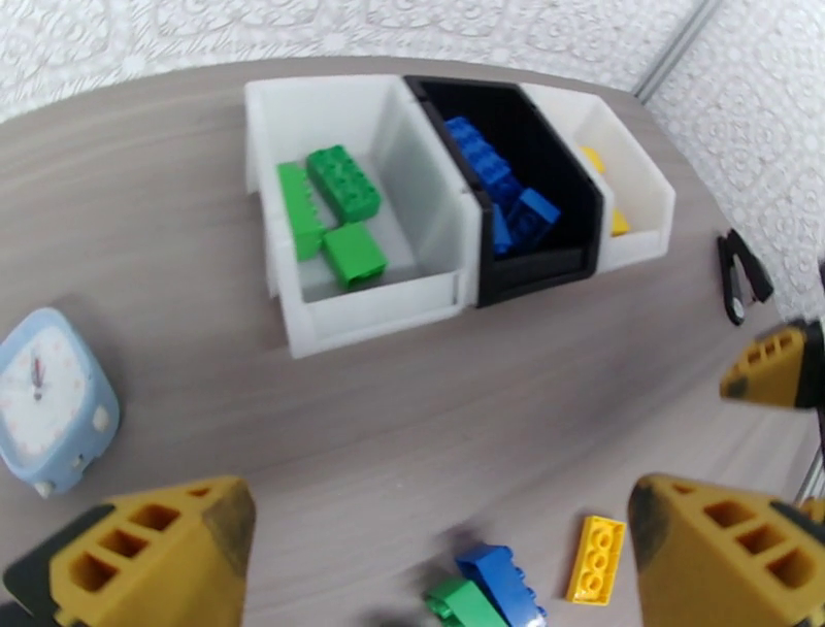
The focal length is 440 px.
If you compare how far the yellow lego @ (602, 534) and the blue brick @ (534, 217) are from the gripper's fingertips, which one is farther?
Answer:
The blue brick.
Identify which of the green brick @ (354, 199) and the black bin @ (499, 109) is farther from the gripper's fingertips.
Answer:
The black bin.
